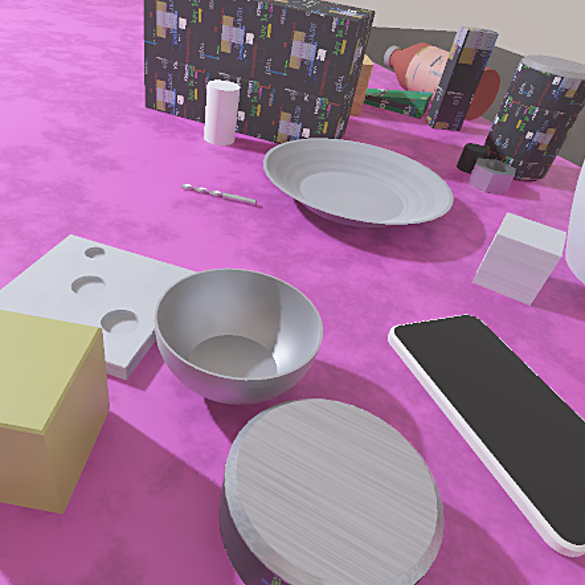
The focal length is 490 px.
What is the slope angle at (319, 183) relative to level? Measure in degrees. 0°
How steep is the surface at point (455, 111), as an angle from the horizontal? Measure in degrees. 90°
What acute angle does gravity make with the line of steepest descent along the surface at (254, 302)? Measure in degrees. 23°
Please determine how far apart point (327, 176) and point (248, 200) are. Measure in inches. 4.1 inches
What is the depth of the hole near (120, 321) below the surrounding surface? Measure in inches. 0.2 inches
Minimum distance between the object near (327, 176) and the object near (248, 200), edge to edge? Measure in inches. 0.8 inches
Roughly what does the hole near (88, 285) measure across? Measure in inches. 0.8 inches
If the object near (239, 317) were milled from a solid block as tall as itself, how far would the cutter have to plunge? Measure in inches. 1.4 inches
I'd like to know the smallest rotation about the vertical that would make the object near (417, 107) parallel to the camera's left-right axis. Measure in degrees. 24°
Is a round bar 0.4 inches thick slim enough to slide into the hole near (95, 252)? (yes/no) yes
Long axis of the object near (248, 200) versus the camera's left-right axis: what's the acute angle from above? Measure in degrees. 10°
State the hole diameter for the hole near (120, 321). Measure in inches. 0.8 inches
